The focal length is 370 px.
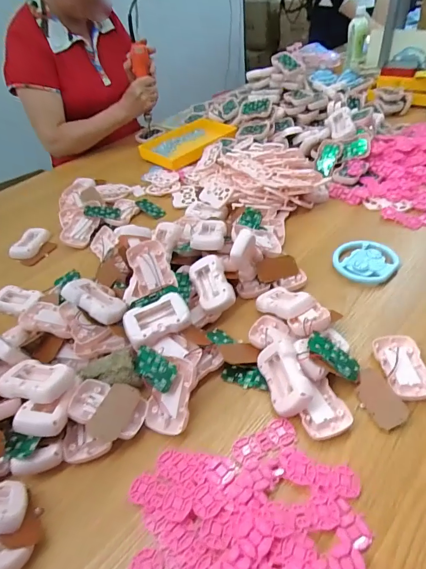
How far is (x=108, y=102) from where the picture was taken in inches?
44.62

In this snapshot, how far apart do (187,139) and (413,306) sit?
2.587ft

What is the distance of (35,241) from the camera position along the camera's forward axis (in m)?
0.747

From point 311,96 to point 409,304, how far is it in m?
0.684

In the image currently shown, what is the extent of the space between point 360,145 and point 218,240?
451 millimetres

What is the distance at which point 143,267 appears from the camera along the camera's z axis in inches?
21.29

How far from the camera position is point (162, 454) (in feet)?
1.393

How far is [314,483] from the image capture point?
0.383 metres

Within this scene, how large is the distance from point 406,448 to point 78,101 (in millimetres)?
1132

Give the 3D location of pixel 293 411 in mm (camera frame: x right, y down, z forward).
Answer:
(93, 147, 430)

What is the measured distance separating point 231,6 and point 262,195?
2177mm

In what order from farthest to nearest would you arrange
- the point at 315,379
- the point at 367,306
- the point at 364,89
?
the point at 364,89 > the point at 367,306 > the point at 315,379

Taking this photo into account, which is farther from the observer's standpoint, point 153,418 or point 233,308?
point 233,308

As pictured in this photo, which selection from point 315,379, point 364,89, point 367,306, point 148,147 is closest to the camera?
point 315,379

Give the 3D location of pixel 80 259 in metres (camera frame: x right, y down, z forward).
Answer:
(-0.257, -0.048, 0.717)

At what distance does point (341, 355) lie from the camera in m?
0.473

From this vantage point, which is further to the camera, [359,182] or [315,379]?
[359,182]

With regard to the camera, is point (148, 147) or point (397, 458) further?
point (148, 147)

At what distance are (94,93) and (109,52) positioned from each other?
14.1 cm

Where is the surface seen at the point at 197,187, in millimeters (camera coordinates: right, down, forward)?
(-38, -230, 882)

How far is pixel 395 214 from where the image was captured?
2.369ft

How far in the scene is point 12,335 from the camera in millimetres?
523

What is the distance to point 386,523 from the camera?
0.359m
